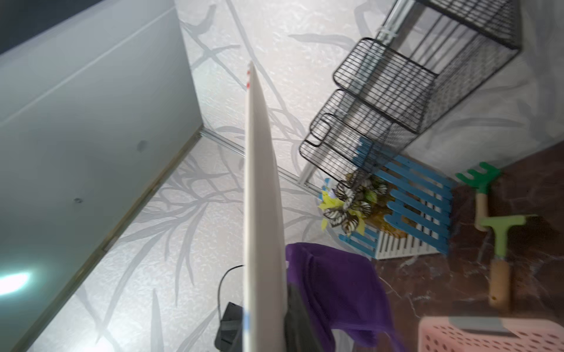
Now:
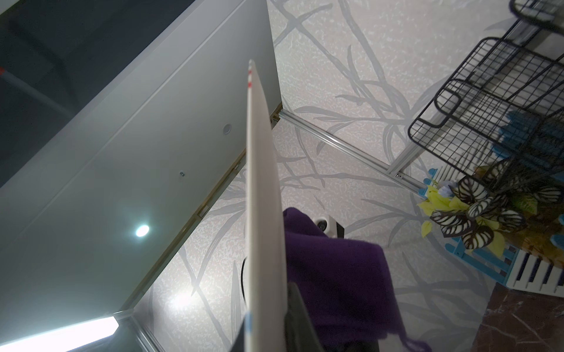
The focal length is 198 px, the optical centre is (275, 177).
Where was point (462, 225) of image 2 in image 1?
[341, 217]
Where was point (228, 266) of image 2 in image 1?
[146, 296]
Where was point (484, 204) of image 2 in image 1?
[350, 199]
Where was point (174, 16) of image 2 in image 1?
[67, 15]
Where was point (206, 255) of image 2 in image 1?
[116, 289]
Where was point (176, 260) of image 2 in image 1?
[71, 305]
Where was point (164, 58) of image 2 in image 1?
[50, 60]
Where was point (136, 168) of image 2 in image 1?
[0, 197]
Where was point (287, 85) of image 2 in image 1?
[206, 105]
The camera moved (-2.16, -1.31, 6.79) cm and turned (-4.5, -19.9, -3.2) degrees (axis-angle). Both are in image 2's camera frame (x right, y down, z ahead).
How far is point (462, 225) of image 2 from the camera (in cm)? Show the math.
In image 1: (341, 217)
Lens distortion: small
With the camera's turn undone = (341, 217) rotated by (4.5, 19.9, 3.2) degrees = (427, 214)
Shift in x = 427 - 462 = -35 px
Pixels from centre = 427 - 275 = 152 px
Depth = (focal length * move right - pixels from centre * move ahead) / shift = (198 * (-2.16) - 152 * 6.79) / (-35) = (-427.68 - 1032.08) / (-35) = -1459.76 / (-35) = 41.7 cm
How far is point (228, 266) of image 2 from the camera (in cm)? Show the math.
In image 1: (146, 296)
Lens distortion: small, but non-square pixels can throw off triangulation
Depth by eye: about 79.5 cm
